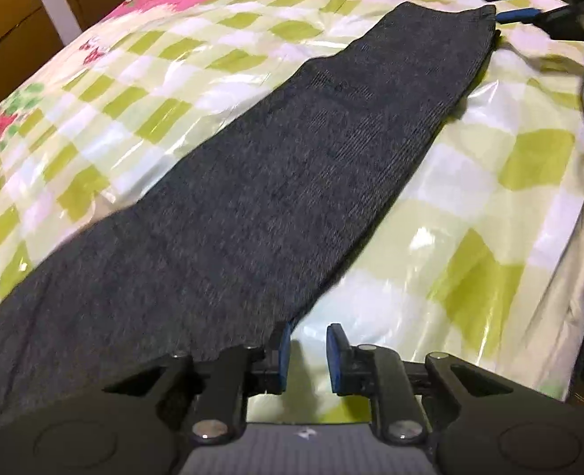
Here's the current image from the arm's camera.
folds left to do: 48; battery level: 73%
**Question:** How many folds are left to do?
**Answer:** There are 48 folds left to do.

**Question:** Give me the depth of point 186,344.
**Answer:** 17.1 cm.

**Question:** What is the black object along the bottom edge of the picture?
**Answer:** It is the robot's or hand-held gripper, with two upright fingers.

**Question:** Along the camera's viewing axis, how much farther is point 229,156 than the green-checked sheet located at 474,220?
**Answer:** 8.1 cm.

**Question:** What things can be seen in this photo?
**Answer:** There is a dark grey piece of clothing that looks like pants, a shiny green and white checked covering, a black gripper at the bottom, and part of something blue and black at the top right.

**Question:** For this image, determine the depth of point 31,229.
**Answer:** 26.6 cm.

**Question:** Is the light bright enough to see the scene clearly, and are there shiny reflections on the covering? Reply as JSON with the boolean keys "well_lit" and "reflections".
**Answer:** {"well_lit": true, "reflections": true}

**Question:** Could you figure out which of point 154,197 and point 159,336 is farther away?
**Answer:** Point 154,197.

